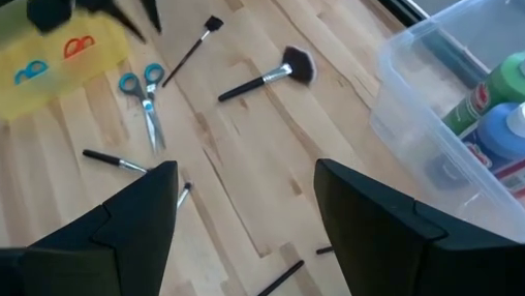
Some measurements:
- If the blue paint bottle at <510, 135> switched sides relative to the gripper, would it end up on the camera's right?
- no
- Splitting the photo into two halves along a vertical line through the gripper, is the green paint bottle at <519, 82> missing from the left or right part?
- left
